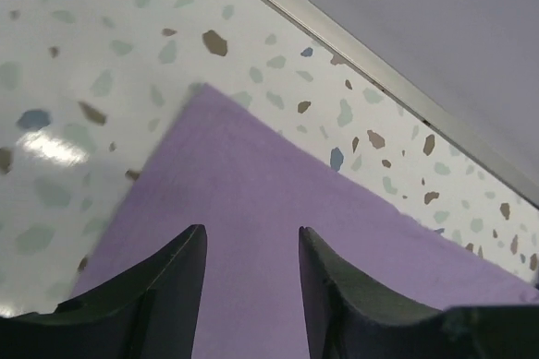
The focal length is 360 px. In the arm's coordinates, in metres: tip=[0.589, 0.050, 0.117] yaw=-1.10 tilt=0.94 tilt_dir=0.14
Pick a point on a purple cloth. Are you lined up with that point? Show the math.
Purple cloth: at (223, 173)
Going straight down, the gripper lands at: (196, 214)
Offset right in the image ≈ 0.018 m
Offset up in the image ≈ 0.027 m
Image right, in the arm's axes = (cos(yaw), sin(yaw)) = (cos(-1.10), sin(-1.10)) = (0.454, -0.891)
Image up, in the arm's axes = (-sin(yaw), cos(yaw)) = (0.891, 0.454)
Move = offset right × image right + offset up × image up = 0.018 × (0.454, -0.891) + 0.027 × (0.891, 0.454) = (0.032, -0.004) m
Goal = tip + move = (0.589, 0.050) + (0.032, -0.004) = (0.621, 0.046) m
Distance to move = √(0.032² + (-0.004)²) = 0.032 m
Lined up (within 0.02 m)? 0.032 ≥ 0.02, so no
